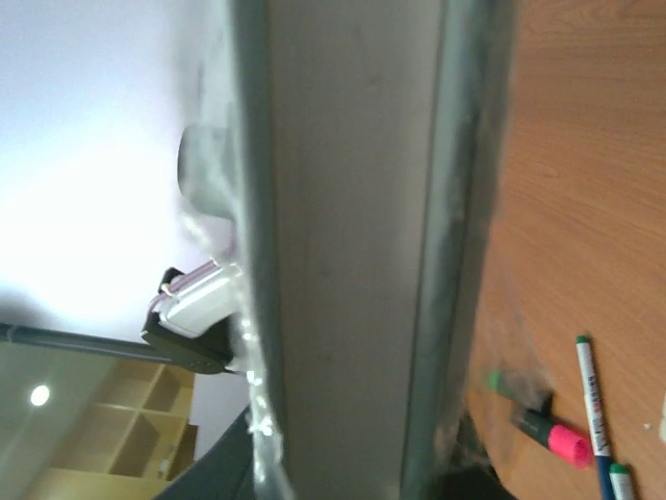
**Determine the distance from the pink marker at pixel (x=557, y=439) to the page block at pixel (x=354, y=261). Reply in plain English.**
Somewhere around 40.9 cm.

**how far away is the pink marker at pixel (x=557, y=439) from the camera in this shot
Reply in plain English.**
The pink marker at pixel (x=557, y=439) sits about 36.5 cm away.

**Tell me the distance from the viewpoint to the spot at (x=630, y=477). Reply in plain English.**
It's 30.8 cm away.

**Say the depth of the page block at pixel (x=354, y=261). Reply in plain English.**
5.1 cm.

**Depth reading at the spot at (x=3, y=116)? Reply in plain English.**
It's 73.4 cm away.

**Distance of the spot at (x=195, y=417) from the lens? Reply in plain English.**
Depth: 107.6 cm.

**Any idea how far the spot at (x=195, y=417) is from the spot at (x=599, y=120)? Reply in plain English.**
It comes to 108.8 cm.

